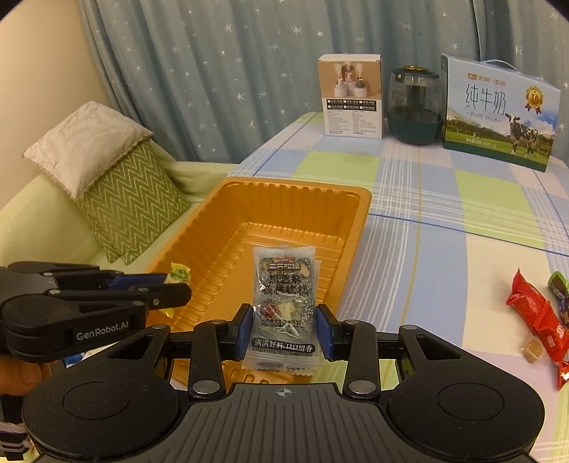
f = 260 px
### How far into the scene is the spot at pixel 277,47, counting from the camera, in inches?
25.7 inches

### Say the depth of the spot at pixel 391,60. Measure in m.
0.579 metres

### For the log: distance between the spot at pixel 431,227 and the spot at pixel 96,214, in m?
1.028 metres

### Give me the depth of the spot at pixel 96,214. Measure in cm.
81.1 centimetres

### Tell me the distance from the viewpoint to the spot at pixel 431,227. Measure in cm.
32.6 centimetres

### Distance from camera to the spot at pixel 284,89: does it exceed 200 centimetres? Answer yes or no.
no

